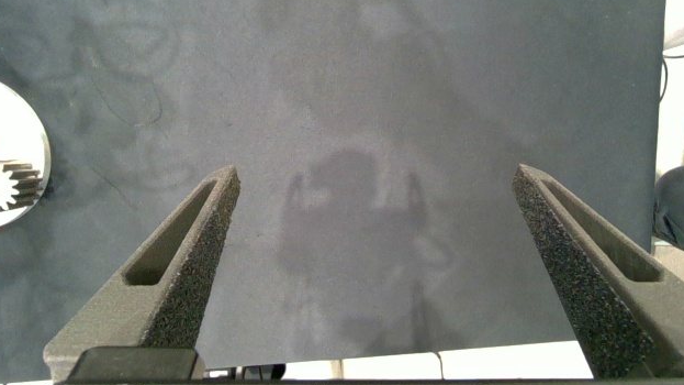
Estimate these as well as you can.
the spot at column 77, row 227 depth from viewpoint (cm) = 33
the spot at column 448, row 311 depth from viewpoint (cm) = 35
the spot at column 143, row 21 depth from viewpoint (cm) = 31
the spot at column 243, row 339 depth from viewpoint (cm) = 34
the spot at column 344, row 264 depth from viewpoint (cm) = 34
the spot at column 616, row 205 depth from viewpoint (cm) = 34
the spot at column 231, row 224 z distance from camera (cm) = 33
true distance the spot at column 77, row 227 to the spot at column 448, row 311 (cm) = 36
